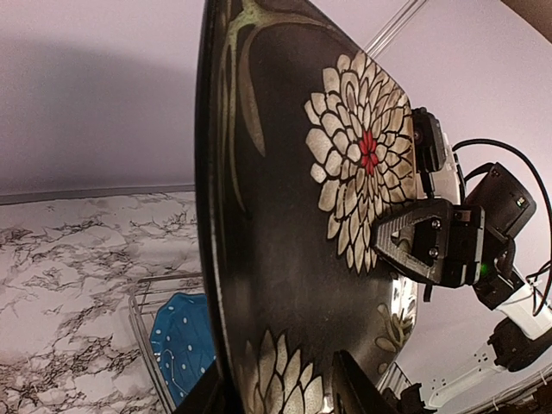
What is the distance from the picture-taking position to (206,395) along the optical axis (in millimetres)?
65

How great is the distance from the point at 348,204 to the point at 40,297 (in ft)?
1.470

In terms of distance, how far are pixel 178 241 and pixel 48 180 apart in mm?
298

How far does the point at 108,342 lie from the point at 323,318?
15.26 inches

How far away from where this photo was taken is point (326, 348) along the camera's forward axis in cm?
12.7

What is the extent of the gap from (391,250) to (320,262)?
0.236 feet

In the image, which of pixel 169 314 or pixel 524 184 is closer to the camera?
pixel 169 314

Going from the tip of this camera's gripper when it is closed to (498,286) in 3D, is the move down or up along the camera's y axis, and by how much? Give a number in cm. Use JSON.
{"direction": "down", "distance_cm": 2.6}

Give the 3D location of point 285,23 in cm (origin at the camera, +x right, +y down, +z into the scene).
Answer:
(0.2, -7.0, 9.2)

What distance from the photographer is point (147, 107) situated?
0.472m

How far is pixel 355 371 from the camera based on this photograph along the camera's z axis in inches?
2.95

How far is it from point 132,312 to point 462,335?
2.585ft

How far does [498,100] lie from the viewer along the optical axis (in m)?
0.549

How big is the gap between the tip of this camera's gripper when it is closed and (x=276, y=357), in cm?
0.5

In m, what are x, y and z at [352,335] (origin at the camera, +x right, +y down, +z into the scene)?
(0.039, 0.068, 0.149)

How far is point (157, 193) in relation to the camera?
634 mm

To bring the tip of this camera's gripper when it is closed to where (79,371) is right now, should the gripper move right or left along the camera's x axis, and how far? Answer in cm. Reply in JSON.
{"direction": "left", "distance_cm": 27.9}

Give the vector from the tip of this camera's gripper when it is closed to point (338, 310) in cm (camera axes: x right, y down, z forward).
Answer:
(2.7, -0.5, 4.3)

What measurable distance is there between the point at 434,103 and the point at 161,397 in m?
0.853

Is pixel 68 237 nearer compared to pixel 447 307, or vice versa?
pixel 68 237

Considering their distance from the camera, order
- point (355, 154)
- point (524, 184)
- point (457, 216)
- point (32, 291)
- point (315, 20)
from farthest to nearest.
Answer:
point (524, 184)
point (32, 291)
point (457, 216)
point (355, 154)
point (315, 20)

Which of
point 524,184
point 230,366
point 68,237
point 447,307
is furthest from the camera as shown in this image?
point 447,307

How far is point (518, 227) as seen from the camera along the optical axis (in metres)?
0.236

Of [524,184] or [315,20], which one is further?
[524,184]

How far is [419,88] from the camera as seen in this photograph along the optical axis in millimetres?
666

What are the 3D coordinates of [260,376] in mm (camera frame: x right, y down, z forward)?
(-7, 54, 87)

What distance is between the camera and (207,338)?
32.6 centimetres
